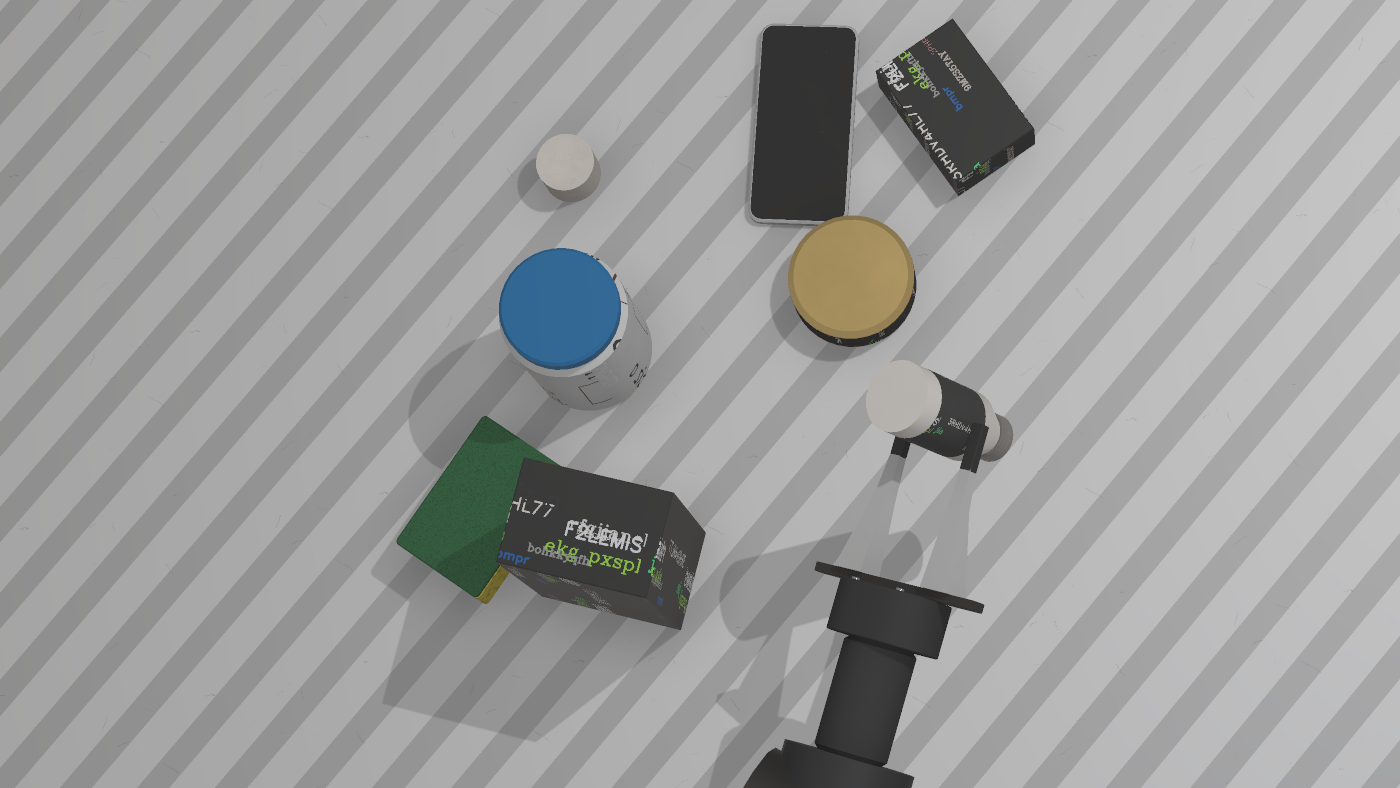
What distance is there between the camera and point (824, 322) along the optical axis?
1.951 metres

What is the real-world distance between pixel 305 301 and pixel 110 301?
0.461 feet

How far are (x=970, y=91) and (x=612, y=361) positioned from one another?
0.310 m

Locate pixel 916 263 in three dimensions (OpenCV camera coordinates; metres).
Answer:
(0.147, -0.089, 1.988)

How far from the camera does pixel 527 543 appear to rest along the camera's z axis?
181.2 centimetres

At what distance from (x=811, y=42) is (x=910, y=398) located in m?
0.385

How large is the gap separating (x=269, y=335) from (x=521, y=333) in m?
0.249

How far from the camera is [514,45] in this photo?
6.740 feet

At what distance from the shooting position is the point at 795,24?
6.642ft

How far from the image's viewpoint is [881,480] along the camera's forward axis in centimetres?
178.7

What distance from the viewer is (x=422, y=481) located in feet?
6.562

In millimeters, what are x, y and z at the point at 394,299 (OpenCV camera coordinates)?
(-212, -66, 2028)

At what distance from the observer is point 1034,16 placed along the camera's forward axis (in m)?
2.012

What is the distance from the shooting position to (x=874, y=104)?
6.606 ft
